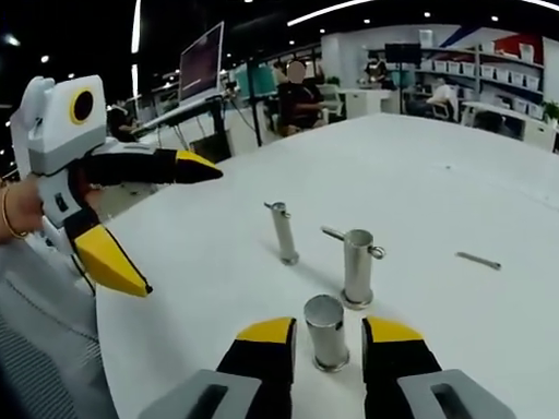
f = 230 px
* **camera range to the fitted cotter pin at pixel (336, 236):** 0.155 meters
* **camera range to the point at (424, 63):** 3.603 meters
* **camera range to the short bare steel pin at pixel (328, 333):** 0.096 meters
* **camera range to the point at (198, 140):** 1.909 meters
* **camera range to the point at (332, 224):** 0.269 meters
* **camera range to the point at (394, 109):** 3.324 meters
